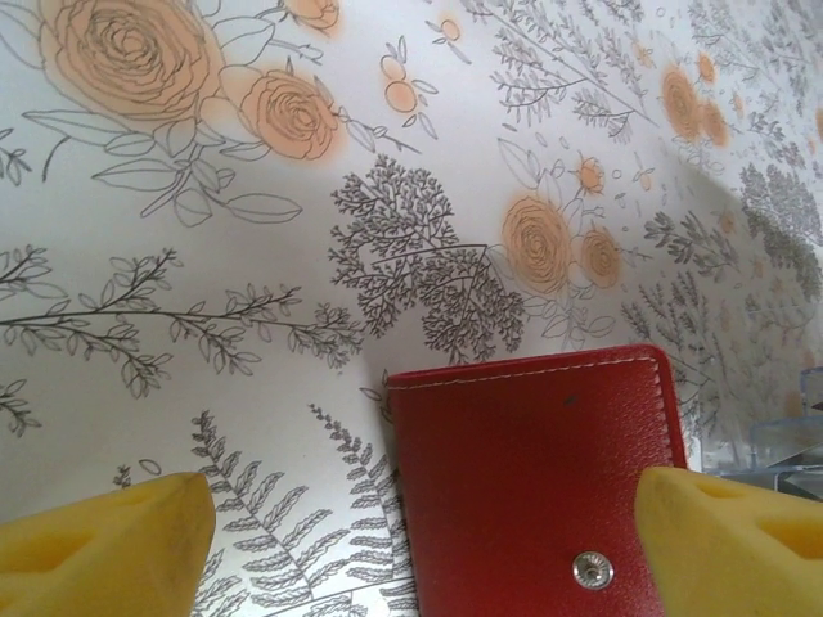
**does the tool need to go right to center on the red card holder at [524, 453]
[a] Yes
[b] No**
[a]

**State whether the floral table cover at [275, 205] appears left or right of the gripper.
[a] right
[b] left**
[b]

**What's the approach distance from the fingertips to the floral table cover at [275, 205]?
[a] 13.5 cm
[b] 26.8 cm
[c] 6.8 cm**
[c]

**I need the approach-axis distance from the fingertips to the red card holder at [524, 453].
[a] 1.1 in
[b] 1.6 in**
[a]

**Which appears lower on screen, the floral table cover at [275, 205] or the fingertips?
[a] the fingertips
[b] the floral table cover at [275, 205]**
[a]

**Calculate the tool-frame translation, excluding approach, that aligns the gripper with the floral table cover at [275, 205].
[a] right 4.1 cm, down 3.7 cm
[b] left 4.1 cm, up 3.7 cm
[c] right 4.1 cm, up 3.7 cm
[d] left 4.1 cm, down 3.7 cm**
[b]

